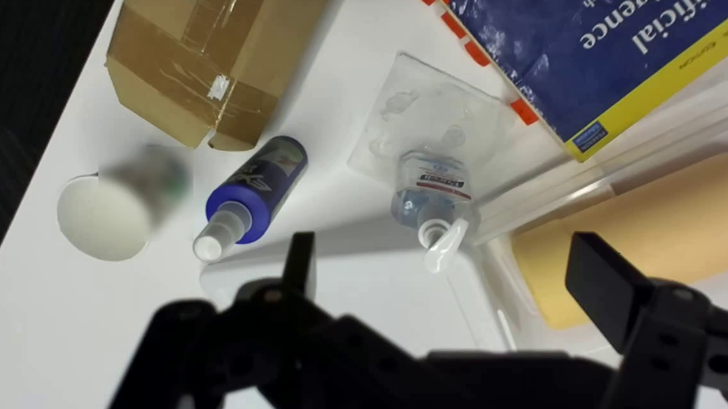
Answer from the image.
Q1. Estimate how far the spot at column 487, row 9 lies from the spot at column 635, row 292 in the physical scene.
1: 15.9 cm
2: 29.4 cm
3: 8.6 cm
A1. 2

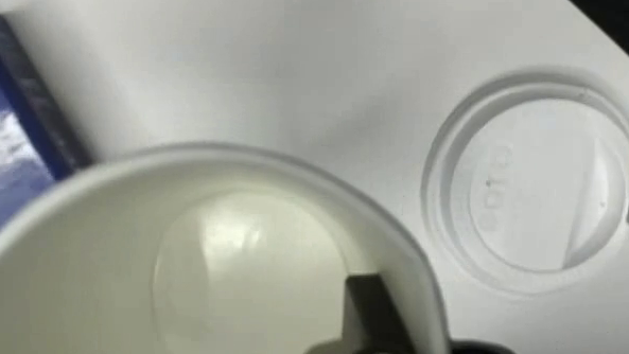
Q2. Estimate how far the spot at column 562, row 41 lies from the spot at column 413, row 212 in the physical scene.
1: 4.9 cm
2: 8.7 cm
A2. 2

